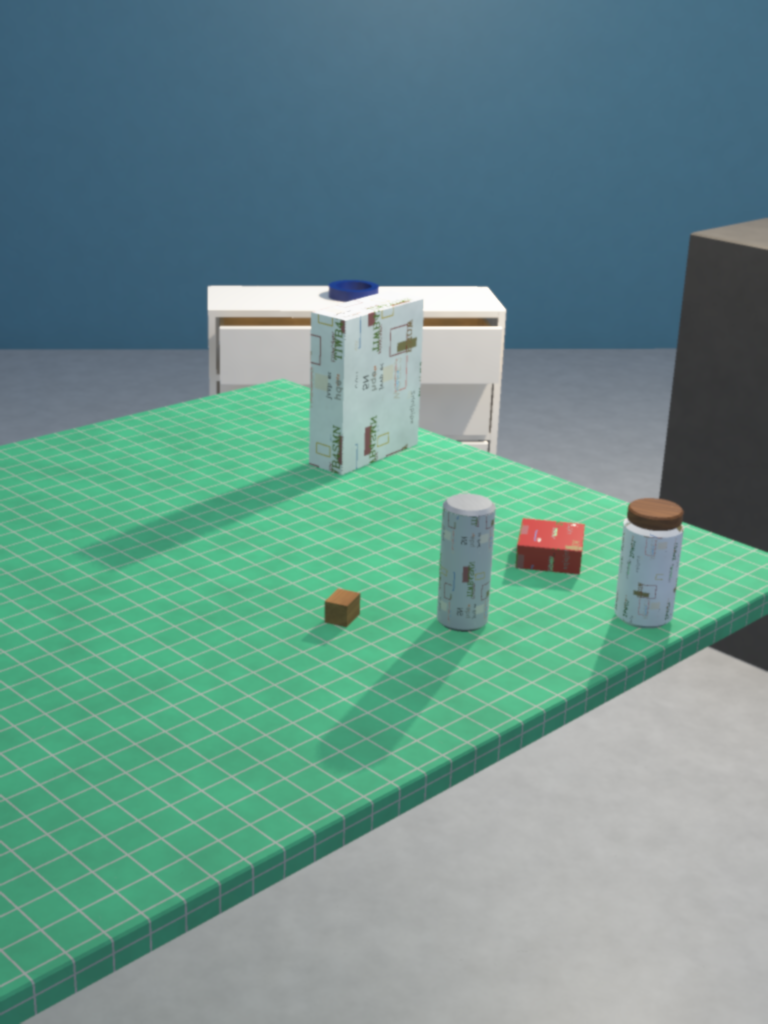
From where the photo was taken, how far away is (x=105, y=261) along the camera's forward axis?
4828 millimetres

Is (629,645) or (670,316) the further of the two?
(670,316)

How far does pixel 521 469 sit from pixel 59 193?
331.3cm

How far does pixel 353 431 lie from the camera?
180.2cm

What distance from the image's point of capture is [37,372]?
4666mm

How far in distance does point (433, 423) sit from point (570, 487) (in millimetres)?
1148

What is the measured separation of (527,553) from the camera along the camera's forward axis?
154.7 centimetres

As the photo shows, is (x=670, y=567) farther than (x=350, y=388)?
No

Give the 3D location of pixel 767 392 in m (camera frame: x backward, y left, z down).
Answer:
(-2.727, -0.757, -0.236)

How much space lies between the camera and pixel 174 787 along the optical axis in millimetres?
1136

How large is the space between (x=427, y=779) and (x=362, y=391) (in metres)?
0.74

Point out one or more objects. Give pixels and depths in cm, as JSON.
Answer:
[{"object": "box", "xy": [364, 380], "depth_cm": 179.2}, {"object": "can", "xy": [465, 562], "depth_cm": 137.5}]

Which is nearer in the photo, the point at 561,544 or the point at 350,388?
the point at 561,544

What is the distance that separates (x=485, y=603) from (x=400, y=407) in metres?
0.53

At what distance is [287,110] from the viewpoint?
4706 millimetres

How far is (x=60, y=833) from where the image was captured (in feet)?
3.52

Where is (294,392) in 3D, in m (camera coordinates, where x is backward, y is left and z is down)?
(-2.129, 0.138, -0.184)

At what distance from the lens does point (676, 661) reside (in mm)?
1418
